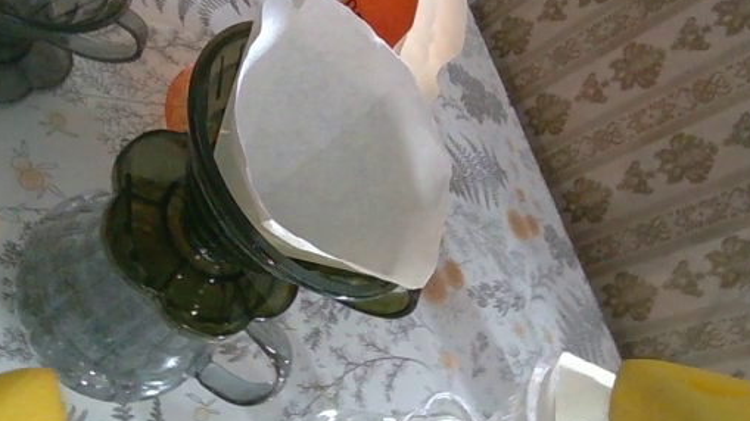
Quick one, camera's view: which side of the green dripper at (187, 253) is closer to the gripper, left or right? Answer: Right.
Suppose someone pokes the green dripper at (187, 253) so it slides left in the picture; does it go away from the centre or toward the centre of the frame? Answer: Away from the centre.
